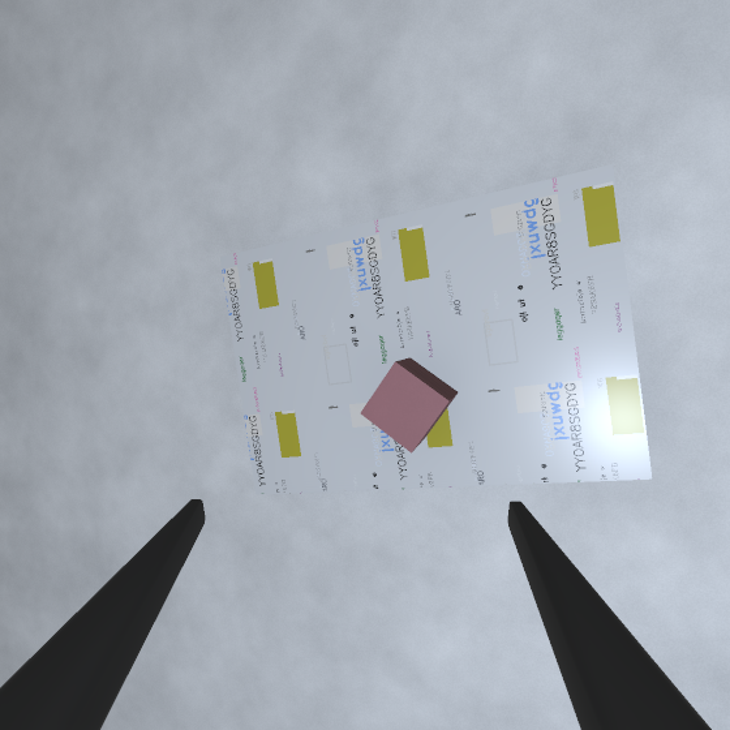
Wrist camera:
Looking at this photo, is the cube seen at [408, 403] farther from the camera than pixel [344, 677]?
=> nope
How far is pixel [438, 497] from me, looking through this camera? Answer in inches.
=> 10.3 inches
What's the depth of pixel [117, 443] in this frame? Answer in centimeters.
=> 33.2 centimeters
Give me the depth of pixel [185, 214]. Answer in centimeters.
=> 29.9 centimeters
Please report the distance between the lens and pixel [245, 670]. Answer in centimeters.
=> 31.1 centimeters
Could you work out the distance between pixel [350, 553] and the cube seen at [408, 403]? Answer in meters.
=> 0.129 meters
